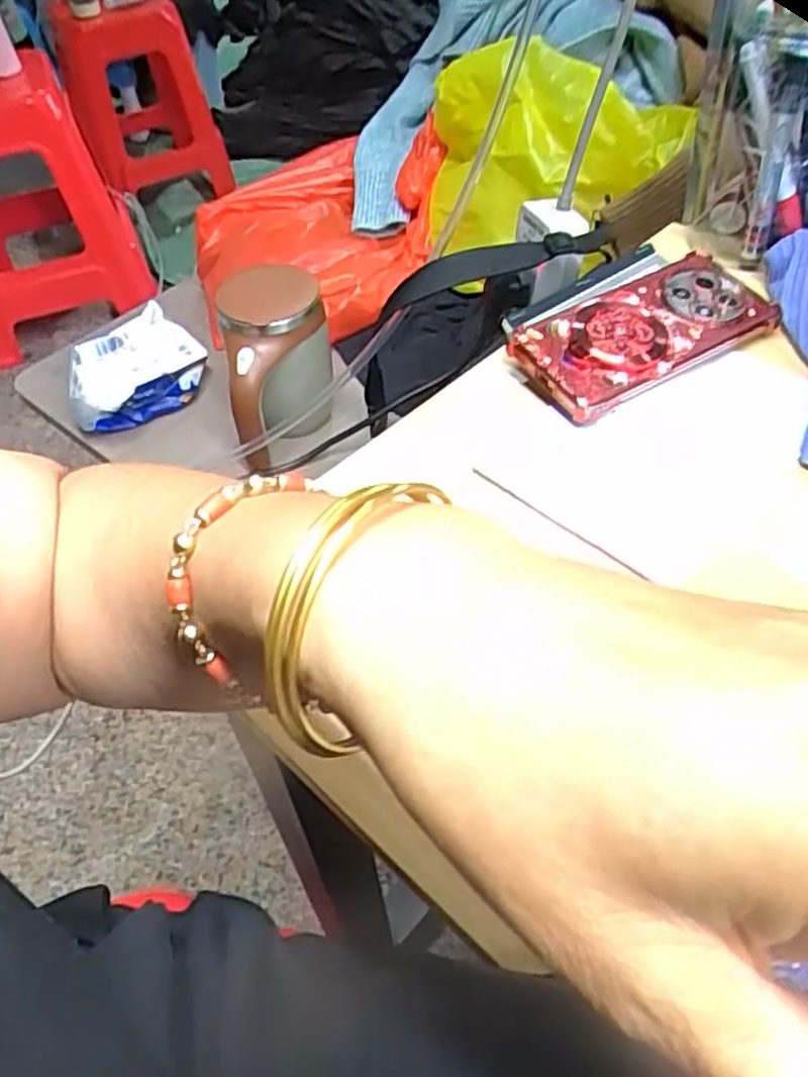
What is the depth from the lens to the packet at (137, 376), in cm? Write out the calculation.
Edges: (74, 423), (205, 347)
Physical span across the line of sight ≈ 14.5 cm
Span in the image = √((205 - 74)² + (423 - 347)²) = 151 px
Focal length ≈ 770 px
Depth = focal length × physical span / span in the image = 770 × 14.5 / 151 = 73.9 cm
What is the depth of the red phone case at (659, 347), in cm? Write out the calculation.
Edges: (533, 385), (739, 280)
Physical span across the line of sight ≈ 14.5 cm
Span in the image = √((739 - 533)² + (385 - 280)²) = 231 px
Depth = focal length × physical span / span in the image = 770 × 14.5 / 231 = 48.3 cm
